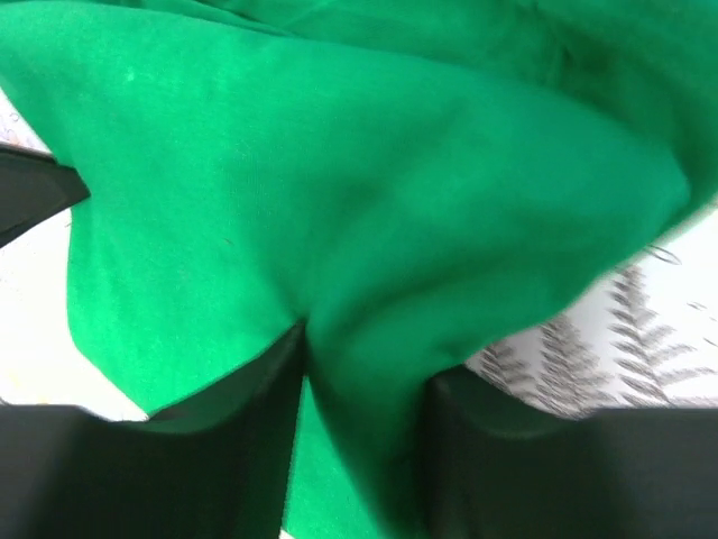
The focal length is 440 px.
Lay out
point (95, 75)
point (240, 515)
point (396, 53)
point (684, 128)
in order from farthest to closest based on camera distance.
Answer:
point (95, 75), point (396, 53), point (684, 128), point (240, 515)

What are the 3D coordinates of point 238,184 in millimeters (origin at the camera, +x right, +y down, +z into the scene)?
(-38, -28, 137)

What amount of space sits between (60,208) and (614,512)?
232 millimetres

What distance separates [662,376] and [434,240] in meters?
0.07

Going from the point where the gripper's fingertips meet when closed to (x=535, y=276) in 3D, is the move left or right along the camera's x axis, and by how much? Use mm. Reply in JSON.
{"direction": "right", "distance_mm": 45}

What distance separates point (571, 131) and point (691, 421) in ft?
0.26

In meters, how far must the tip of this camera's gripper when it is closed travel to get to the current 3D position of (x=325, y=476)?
0.06

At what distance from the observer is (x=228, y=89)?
0.13 metres

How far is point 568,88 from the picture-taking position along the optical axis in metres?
0.10

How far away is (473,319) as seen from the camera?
0.11 metres

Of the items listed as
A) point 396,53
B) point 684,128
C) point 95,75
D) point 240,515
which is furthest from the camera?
point 95,75

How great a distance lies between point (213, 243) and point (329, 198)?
0.06 meters

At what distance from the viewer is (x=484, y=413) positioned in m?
0.07

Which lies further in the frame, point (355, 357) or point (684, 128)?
point (355, 357)

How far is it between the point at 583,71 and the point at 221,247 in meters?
0.12

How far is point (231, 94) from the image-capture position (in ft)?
0.41

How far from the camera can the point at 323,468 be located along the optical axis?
15.8 cm

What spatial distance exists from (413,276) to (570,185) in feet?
0.14

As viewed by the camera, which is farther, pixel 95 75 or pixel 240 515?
pixel 95 75

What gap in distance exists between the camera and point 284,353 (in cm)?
11.1

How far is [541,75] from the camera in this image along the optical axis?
0.10 meters

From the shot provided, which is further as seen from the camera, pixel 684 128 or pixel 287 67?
pixel 287 67

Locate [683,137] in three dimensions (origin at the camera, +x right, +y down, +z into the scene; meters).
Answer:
(0.068, -0.029, 0.092)

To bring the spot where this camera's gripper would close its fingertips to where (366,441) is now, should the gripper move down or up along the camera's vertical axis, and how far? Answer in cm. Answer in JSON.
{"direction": "down", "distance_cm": 2.6}

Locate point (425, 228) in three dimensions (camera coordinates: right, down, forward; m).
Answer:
(0.016, -0.011, 0.109)

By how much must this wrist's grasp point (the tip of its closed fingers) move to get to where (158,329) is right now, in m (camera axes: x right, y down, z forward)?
(-0.088, 0.005, 0.047)

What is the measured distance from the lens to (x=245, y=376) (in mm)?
96
